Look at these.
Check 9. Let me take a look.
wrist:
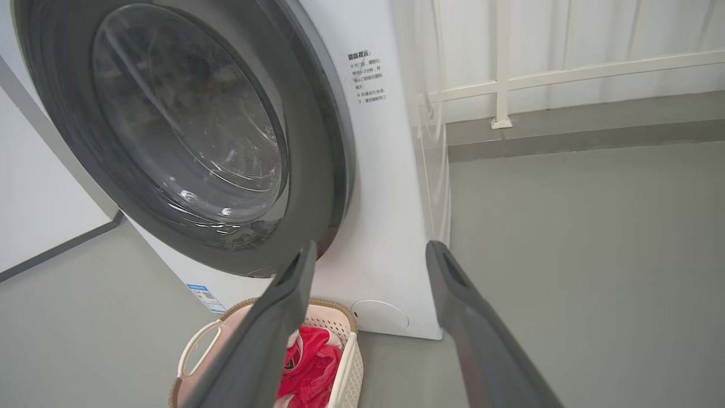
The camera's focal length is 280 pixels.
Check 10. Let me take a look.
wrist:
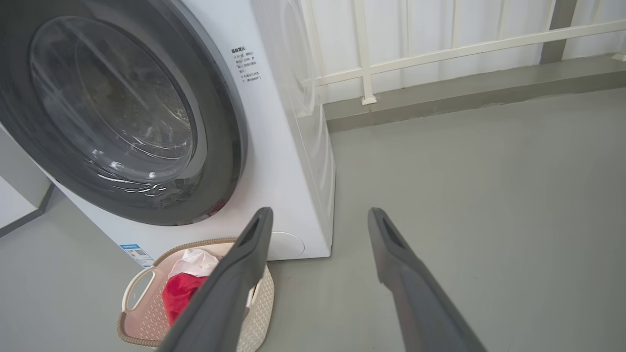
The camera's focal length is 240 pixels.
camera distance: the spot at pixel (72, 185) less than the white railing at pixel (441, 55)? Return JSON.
{"estimate": true}
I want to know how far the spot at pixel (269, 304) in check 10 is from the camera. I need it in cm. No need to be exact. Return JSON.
{"estimate_cm": 53}
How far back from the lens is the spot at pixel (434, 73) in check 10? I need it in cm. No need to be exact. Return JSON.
{"estimate_cm": 122}
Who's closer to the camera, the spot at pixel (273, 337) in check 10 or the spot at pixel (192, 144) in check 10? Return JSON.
{"estimate": "spot at pixel (192, 144) in check 10"}
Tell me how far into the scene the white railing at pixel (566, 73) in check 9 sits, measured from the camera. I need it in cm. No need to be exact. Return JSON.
{"estimate_cm": 94}
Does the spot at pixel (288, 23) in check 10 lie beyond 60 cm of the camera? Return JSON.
{"estimate": false}
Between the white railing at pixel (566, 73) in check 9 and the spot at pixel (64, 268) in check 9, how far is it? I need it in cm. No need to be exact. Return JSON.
{"estimate_cm": 232}
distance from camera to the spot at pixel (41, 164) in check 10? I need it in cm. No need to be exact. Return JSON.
{"estimate_cm": 46}
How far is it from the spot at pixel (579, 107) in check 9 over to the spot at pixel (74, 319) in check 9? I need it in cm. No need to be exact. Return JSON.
{"estimate_cm": 203}
